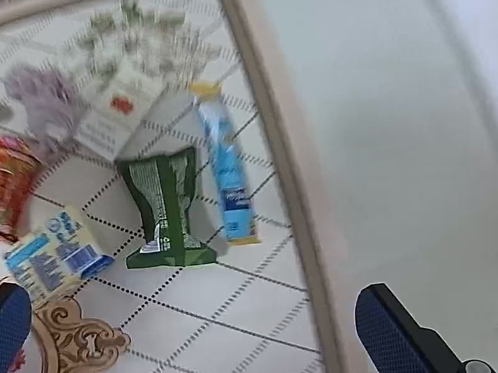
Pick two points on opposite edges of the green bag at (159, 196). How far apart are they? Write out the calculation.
True size ~ 11.0 cm
Opposite edges: (151, 156), (173, 266)
Size in the image = sqrt((173 - 151)**2 + (266 - 156)**2) = 112 px
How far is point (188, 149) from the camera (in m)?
0.406
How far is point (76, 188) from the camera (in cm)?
39.9
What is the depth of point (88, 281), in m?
0.376
